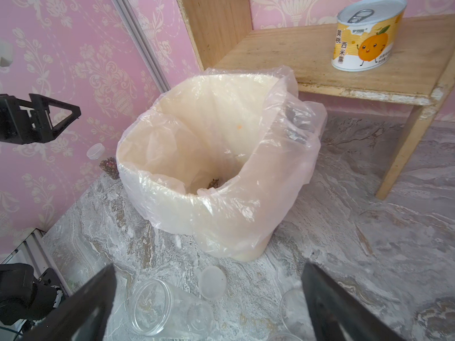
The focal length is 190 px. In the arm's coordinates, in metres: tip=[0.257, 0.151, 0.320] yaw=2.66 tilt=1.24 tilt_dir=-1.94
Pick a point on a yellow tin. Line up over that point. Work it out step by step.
Yellow tin: pixel (369, 20)
Going straight down, the gripper lands at: (266, 335)
Offset right in the image ≈ 0.212 m
Offset up in the image ≈ 0.273 m
Image right, in the arm's axes = (cos(yaw), sin(yaw)) = (cos(2.66), sin(2.66)) = (-0.886, 0.463)
Image up, in the arm's axes = (-sin(yaw), cos(yaw)) = (-0.463, -0.886)
Move = offset right * image right + offset up * image up = 0.212 * (-0.886, 0.463) + 0.273 * (-0.463, -0.886) = (-0.314, -0.144) m
Goal = tip + move = (0.257, 0.151) + (-0.314, -0.144) = (-0.057, 0.007) m
Distance to move = sqrt((-0.314)^2 + (-0.144)^2) = 0.345 m
Already lined up (within 0.02 m)? 0.345 >= 0.02, so no
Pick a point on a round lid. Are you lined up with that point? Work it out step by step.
Round lid: pixel (212, 283)
Going straight down, the gripper lands at: (266, 335)
Offset right in the image ≈ -0.092 m
Offset up in the image ≈ 0.076 m
Image right, in the arm's axes = (cos(yaw), sin(yaw)) = (cos(2.66), sin(2.66)) = (-0.886, 0.463)
Image up, in the arm's axes = (-sin(yaw), cos(yaw)) = (-0.463, -0.886)
Move = offset right * image right + offset up * image up = -0.092 * (-0.886, 0.463) + 0.076 * (-0.463, -0.886) = (0.046, -0.110) m
Goal = tip + move = (0.257, 0.151) + (0.046, -0.110) = (0.303, 0.041) m
Distance to move = sqrt(0.046^2 + (-0.110)^2) = 0.119 m
Lined up (within 0.02 m)? 0.119 >= 0.02, so no
